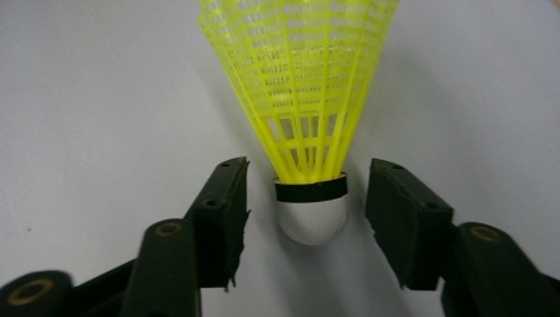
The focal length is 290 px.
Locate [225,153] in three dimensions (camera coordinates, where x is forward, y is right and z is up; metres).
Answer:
(0.122, -0.023, 0.002)

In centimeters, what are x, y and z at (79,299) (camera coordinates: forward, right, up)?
(5.6, -4.0, -2.8)

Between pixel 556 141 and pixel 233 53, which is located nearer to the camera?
pixel 233 53

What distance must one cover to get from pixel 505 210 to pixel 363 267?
6.0cm

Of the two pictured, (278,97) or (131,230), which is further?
(131,230)

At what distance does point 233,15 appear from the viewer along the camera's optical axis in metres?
0.089

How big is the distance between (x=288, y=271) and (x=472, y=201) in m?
0.078

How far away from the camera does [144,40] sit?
134 mm

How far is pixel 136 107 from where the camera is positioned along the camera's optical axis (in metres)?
0.128

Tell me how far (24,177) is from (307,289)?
0.431 feet

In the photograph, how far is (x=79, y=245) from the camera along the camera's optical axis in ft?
0.390

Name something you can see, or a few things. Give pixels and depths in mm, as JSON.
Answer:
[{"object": "yellow shuttlecock", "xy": [307, 112], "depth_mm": 83}]

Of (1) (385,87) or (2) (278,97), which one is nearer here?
(2) (278,97)

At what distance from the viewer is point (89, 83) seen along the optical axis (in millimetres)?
132

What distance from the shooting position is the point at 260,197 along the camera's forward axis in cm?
11.9

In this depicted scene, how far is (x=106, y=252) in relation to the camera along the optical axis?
0.118 m

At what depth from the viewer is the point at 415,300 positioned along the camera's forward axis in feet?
0.356
